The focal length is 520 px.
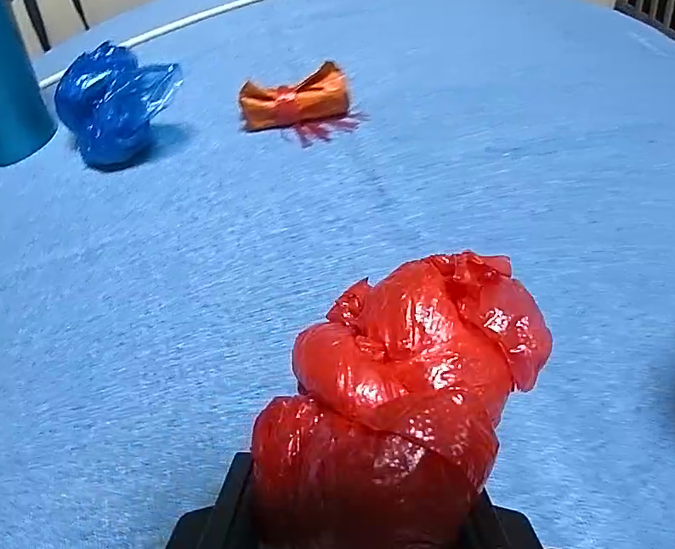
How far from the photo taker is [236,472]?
10.2 cm

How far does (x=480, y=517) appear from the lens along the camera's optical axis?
89mm

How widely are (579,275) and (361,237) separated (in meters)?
0.105

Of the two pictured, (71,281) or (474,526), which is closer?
(474,526)

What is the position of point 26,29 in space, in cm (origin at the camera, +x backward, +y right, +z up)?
(-62.3, -46.1, 38.1)

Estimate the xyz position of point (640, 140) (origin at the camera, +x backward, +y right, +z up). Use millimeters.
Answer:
(-308, 205, 98)

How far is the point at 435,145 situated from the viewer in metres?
0.304

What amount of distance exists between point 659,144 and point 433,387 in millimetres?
314

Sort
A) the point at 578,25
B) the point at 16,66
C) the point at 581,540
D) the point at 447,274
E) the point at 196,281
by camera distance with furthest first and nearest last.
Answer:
the point at 578,25 > the point at 16,66 > the point at 196,281 > the point at 581,540 > the point at 447,274

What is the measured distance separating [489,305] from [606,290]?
14.2cm

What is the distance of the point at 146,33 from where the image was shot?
513mm

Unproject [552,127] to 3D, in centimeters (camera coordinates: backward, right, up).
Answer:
(-31.8, 14.1, 10.0)

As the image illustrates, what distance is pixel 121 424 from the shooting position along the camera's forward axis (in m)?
0.187

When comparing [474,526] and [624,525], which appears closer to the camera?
[474,526]

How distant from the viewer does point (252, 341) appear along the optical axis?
21.1cm

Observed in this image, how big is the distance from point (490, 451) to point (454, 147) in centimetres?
23.8

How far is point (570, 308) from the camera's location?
0.212m

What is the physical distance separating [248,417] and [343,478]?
0.354 ft

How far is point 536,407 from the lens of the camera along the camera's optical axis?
0.180 metres

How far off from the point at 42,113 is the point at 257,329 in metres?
0.290

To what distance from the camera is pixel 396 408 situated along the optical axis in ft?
0.301

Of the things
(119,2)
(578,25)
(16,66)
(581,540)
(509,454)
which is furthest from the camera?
(119,2)

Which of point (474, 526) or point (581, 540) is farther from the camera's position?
point (581, 540)
